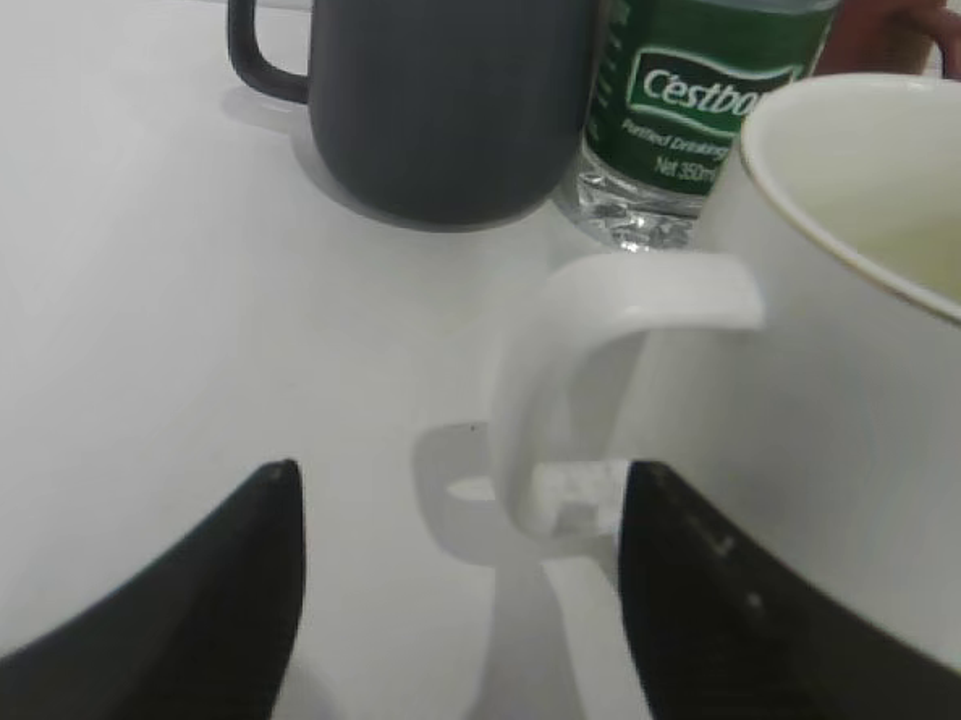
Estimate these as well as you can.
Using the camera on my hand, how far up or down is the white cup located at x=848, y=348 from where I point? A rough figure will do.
3 cm up
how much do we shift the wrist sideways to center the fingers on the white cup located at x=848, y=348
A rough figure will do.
5 cm to the right
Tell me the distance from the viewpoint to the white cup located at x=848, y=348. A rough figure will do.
10 cm
